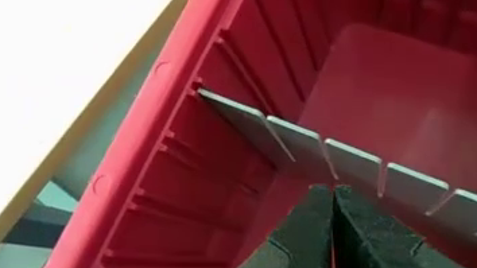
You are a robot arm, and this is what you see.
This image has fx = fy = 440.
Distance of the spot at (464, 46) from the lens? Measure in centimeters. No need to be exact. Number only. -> 31
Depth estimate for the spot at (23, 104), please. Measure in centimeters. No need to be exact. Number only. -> 46
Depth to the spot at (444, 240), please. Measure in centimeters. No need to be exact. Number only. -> 25
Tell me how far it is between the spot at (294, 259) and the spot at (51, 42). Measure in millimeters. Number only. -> 476
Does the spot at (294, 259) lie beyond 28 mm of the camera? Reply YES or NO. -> YES
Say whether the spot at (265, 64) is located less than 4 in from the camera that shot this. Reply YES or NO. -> NO
